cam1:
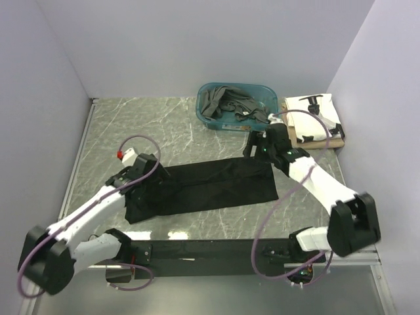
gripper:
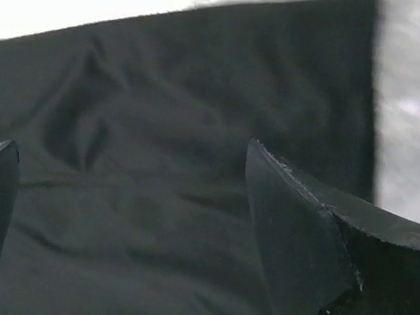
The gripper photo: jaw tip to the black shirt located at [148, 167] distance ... 0.13 m
